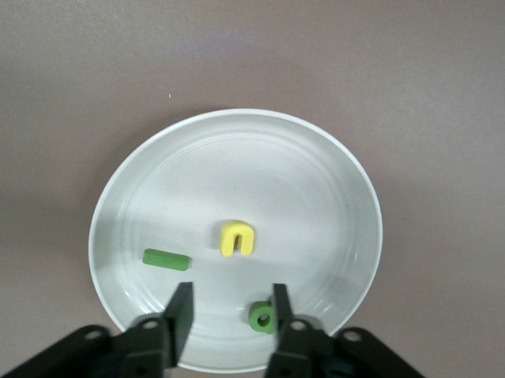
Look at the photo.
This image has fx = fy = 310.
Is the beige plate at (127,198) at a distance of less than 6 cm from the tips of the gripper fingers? Nope.
